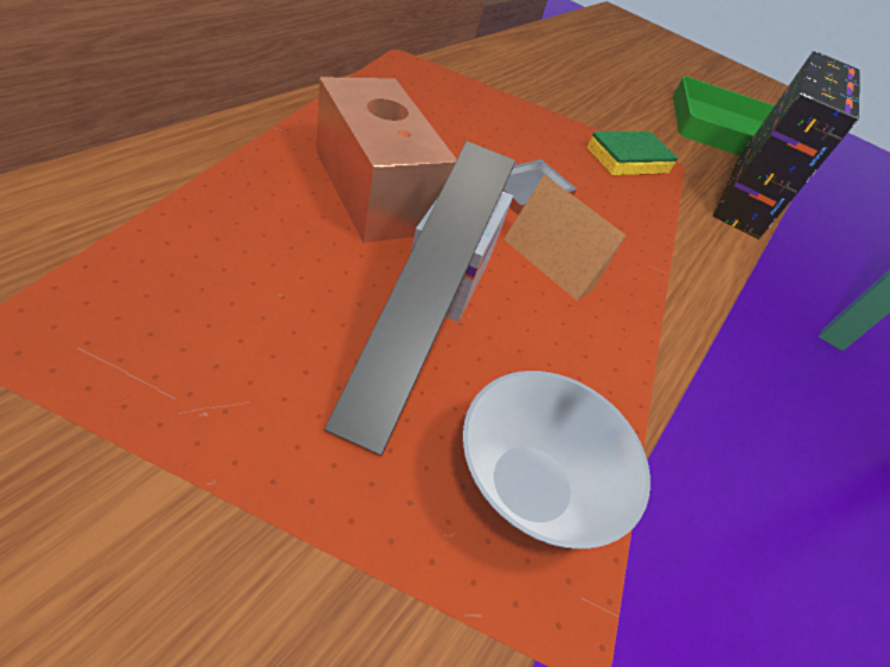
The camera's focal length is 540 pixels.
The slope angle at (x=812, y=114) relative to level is 90 degrees.
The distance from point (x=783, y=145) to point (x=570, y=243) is 291 millimetres.
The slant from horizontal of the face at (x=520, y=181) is 1 degree.
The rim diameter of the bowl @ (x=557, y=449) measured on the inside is 113 millimetres.
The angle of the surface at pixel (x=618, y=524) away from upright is 28 degrees.
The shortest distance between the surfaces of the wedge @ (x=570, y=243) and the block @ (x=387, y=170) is 66 millimetres.
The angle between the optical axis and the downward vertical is 43 degrees.
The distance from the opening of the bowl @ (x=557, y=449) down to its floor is 46 millimetres.
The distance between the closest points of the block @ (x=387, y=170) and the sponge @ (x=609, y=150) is 273 millimetres.
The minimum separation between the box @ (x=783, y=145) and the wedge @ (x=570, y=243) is 260 millimetres.
